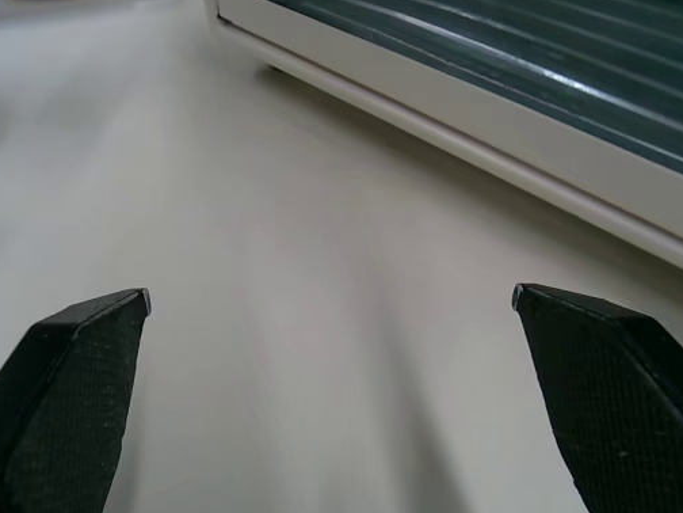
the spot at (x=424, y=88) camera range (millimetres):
191
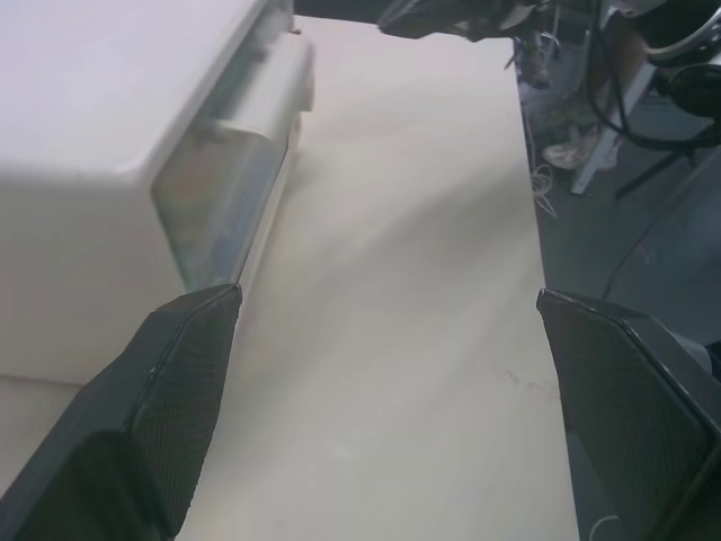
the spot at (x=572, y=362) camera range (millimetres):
86
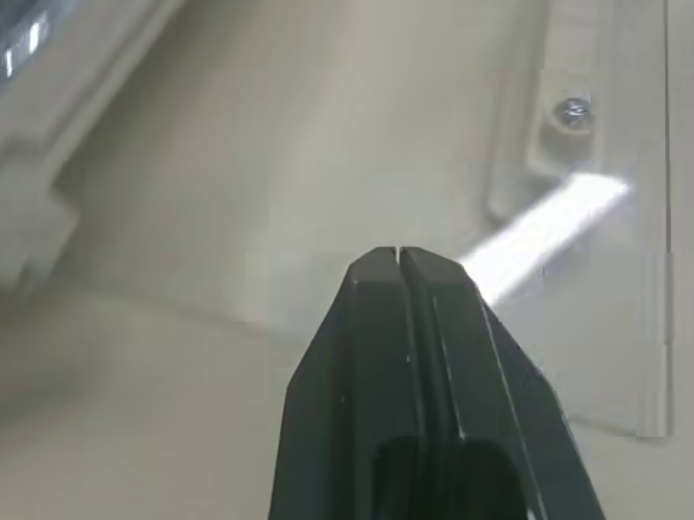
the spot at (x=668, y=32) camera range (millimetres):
161
